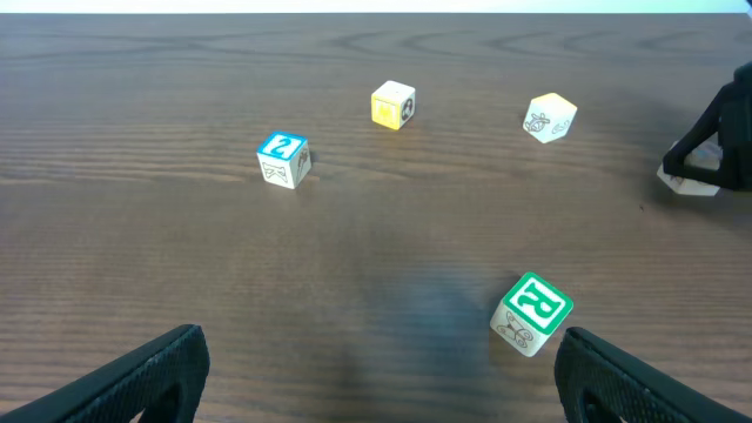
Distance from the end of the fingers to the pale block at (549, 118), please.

30 cm.

